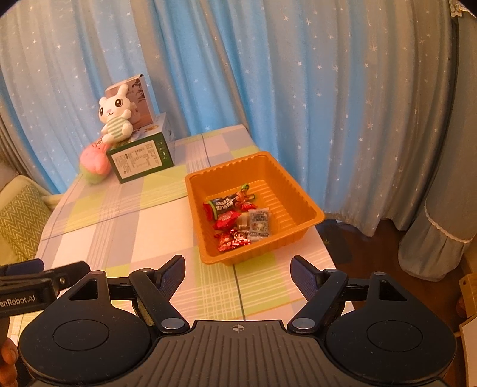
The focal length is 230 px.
The estimated width of the orange plastic tray at (x=294, y=211) is 219 mm.
The green box at (x=148, y=152) and the white rabbit plush at (x=115, y=112) sit about 181 mm from each other.
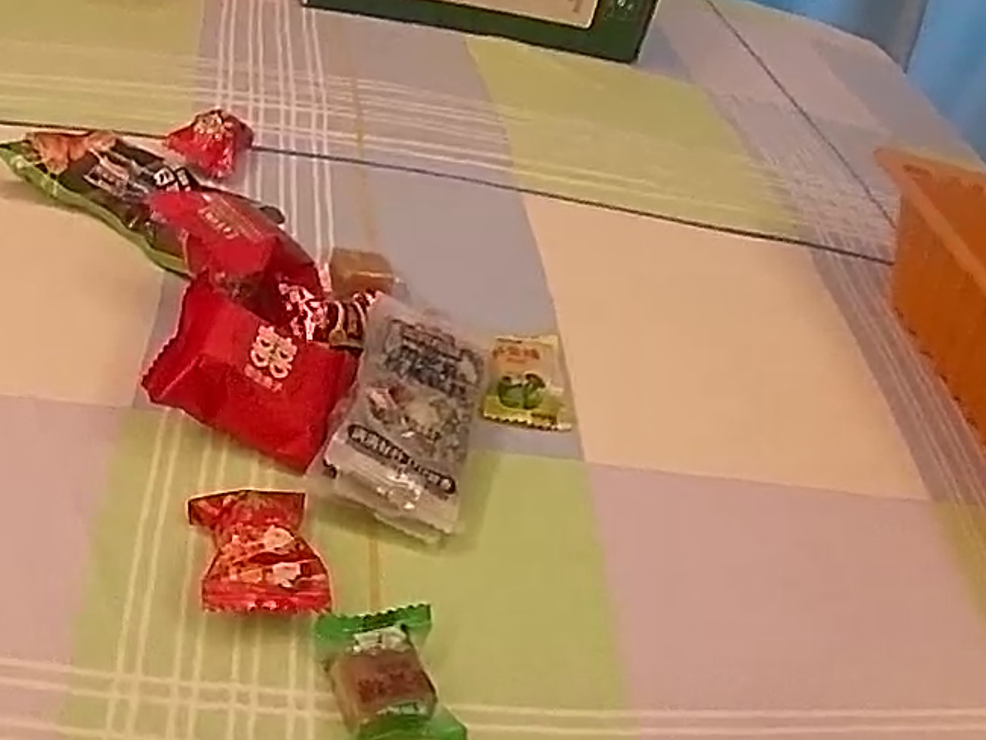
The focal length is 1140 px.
The estimated width of the red packet at (x=264, y=388) is 36 mm.
The small red candy at (x=264, y=566) and the red packet at (x=264, y=388) sit about 62 mm from each other.
